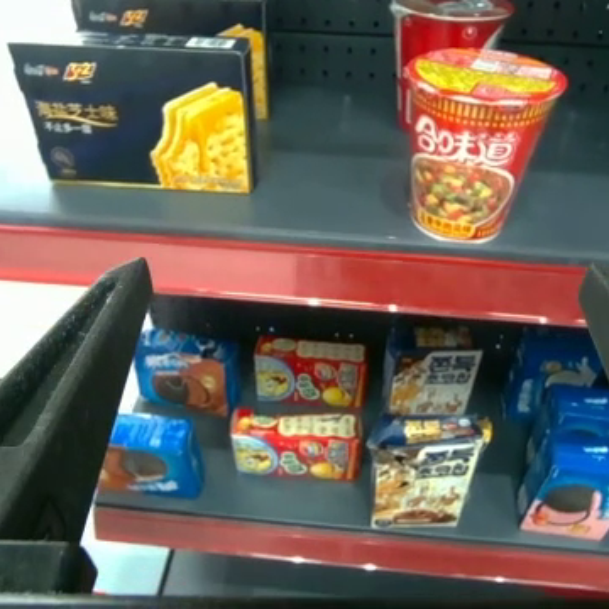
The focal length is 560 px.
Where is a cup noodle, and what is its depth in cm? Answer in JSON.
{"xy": [477, 139], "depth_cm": 31.2}
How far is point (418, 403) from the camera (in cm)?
67.2
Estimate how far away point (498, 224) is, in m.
0.364
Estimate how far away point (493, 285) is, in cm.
35.9
